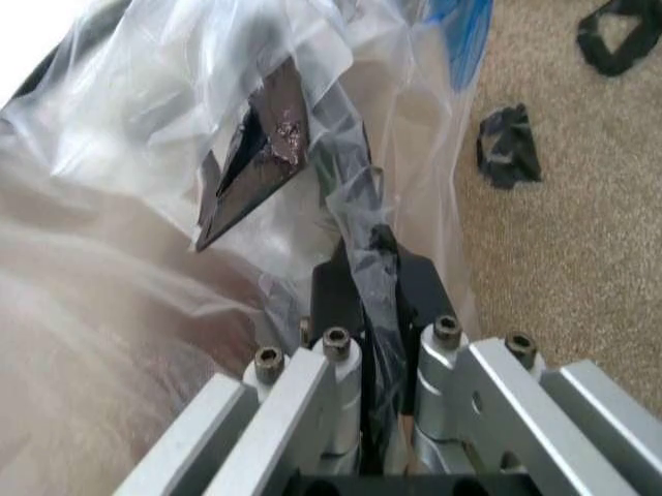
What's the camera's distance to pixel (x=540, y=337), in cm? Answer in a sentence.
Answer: Pixel (x=540, y=337) lies at roughly 27.2 cm from the camera.
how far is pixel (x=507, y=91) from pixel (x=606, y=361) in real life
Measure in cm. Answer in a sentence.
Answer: Between pixel (x=606, y=361) and pixel (x=507, y=91), the distance is 21.0 cm.
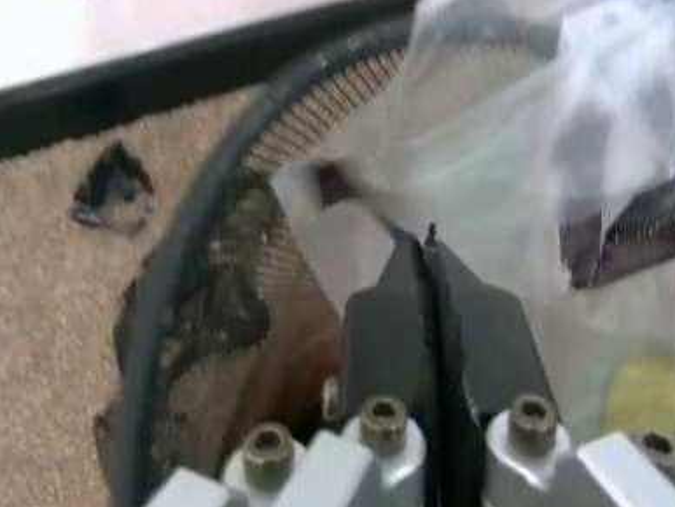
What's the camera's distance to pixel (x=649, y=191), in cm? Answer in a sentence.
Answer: Pixel (x=649, y=191) lies at roughly 19.3 cm from the camera.
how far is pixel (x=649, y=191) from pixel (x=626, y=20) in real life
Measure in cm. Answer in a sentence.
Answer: Between pixel (x=626, y=20) and pixel (x=649, y=191), the distance is 5.0 cm.
